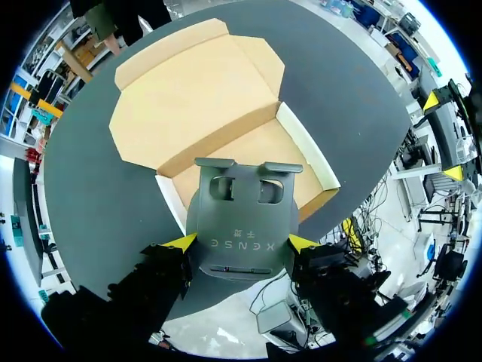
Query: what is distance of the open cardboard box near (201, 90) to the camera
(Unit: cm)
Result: 17.5
